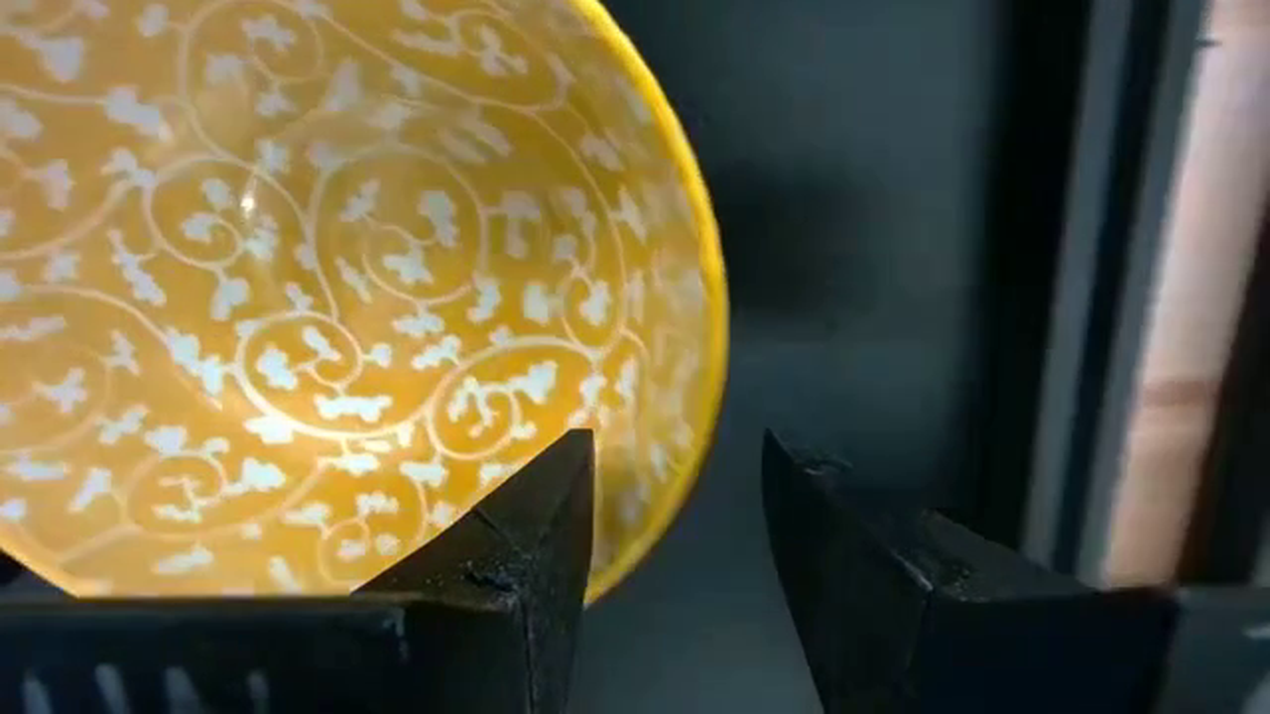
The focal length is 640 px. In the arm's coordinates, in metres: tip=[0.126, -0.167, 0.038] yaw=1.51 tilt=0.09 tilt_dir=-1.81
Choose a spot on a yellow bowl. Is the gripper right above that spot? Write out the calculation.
Yellow bowl: at (364, 266)
Spot straight below the gripper: (692, 468)
Gap right in the picture ~ -0.070 m
Gap up in the picture ~ 0.027 m
Picture right, in the arm's axes = (cos(yaw), sin(yaw)) = (cos(1.51), sin(1.51)) = (0.061, 0.998)
Picture up, in the arm's axes = (-sin(yaw), cos(yaw)) = (-0.998, 0.061)
Move = gap right * picture right + gap up * picture up = -0.070 * (0.061, 0.998) + 0.027 * (-0.998, 0.061) = (-0.031, -0.068) m
Target = tip + move = (0.126, -0.167) + (-0.031, -0.068) = (0.095, -0.235) m
Distance to move = sqrt((-0.031)**2 + (-0.068)**2) = 0.075 m
Lined up (within 0.02 m)? 0.075 >= 0.02, so no
